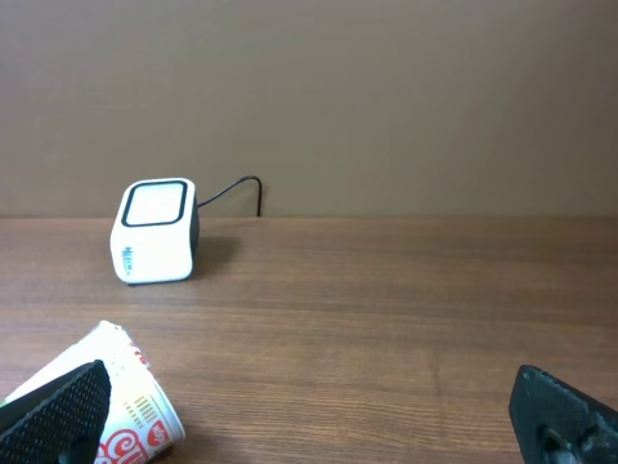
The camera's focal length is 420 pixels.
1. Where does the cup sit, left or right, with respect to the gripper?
Left.
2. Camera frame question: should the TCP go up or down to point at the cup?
Down.
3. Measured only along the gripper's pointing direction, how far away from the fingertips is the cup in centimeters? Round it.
Approximately 10 cm.
